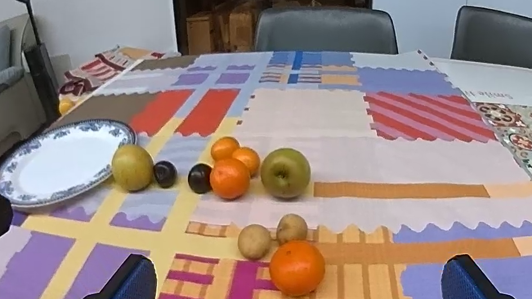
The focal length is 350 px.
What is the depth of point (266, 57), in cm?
78.8
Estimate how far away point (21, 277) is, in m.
0.23
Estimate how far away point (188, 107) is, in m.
0.54
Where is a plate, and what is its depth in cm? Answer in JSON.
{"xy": [57, 165], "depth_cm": 38.4}
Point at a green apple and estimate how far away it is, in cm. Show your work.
Pixel: (286, 168)
Opposite edges: (285, 148), (285, 199)
Apparent size = 199 − 148 = 51 px
True size ≈ 4.8 cm
Distance = focal length × true size / apparent size = 350 × 4.8 / 51 = 32.9 cm
